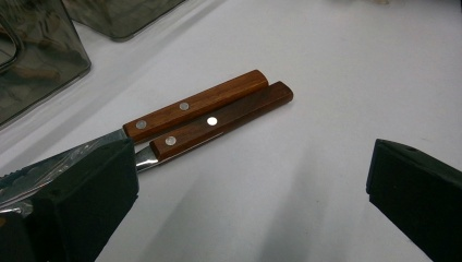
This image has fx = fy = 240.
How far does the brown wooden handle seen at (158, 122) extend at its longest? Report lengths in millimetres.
95 mm.
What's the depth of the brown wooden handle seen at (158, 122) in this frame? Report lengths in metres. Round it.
0.14 m.
